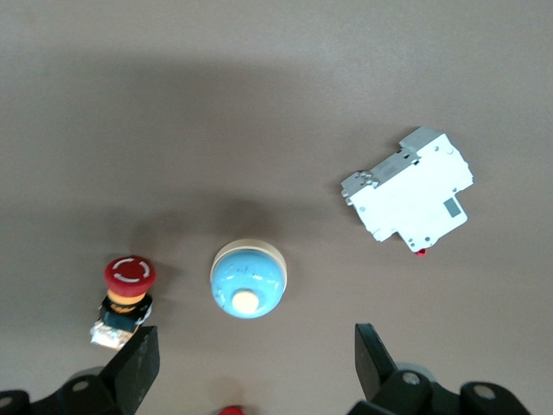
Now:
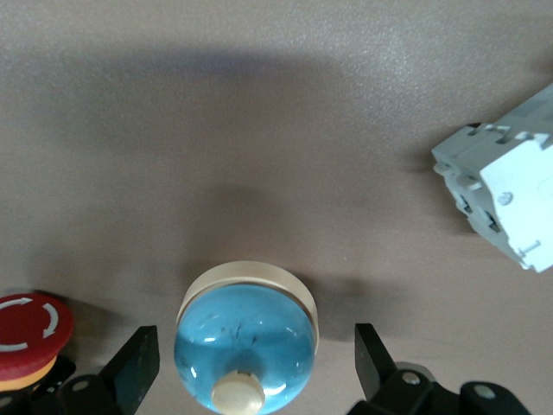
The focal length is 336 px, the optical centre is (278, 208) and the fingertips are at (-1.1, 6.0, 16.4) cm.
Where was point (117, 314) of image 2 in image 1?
[176, 269]
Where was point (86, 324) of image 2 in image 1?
[159, 275]
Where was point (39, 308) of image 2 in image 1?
[138, 264]
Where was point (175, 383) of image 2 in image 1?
[207, 309]
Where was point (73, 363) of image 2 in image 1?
[150, 297]
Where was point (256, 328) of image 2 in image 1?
[254, 269]
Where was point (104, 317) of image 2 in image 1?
[170, 271]
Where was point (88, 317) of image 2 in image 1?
[161, 271]
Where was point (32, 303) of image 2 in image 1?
[134, 261]
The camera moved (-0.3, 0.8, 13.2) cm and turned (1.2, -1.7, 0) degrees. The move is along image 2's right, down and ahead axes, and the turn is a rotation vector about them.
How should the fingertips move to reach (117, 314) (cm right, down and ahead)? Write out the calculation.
Match in image 1: (176, 269)
Lens distortion: small
Without the rotation = (176, 269) rotated by (-1.2, 1.7, 0) degrees = (186, 276)
Parallax in x = 186 − 117 = 69 px
Pixels from centre = 186 − 278 = -92 px
Depth = (focal length × move right − pixels from centre × move ahead) / parallax = (336 × (-0.3) − (-92) × 13.2) / 69 = (-100.8 − (-1214.4)) / 69 = 1113.6 / 69 = 16.1 cm
Right of the camera = (x − centre x) × depth / focal length = (117 − 278) × 16.1 / 336 = -7.7 cm
Down from the camera = (y − centre y) × depth / focal length = (314 − 208) × 16.1 / 336 = 5.1 cm
From the fingertips = (right, down, depth) − fingertips = (-7.7, 5.1, 16.1) − (-1.1, 6.0, 16.4) = (-6.6, -0.9, -0.3) cm
If I closed now, would that point be between the fingertips? no
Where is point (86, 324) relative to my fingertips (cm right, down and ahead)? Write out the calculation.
Match in image 1: (159, 275)
Lens distortion: small
Without the rotation = (159, 275) rotated by (-1.2, 1.7, 0) degrees = (170, 282)
Parallax in x = 170 − 86 = 84 px
Pixels from centre = 170 − 278 = -108 px
Depth = (focal length × move right − pixels from centre × move ahead) / parallax = (336 × (-0.3) − (-108) × 13.2) / 84 = (-100.8 − (-1425.6)) / 84 = 1324.8 / 84 = 15.8 cm
Right of the camera = (x − centre x) × depth / focal length = (86 − 278) × 15.8 / 336 = -9.0 cm
Down from the camera = (y − centre y) × depth / focal length = (324 − 208) × 15.8 / 336 = 5.5 cm
From the fingertips = (right, down, depth) − fingertips = (-9.0, 5.5, 15.8) − (-1.1, 6.0, 16.4) = (-7.9, -0.5, -0.6) cm
If I closed now, would that point be between the fingertips? no
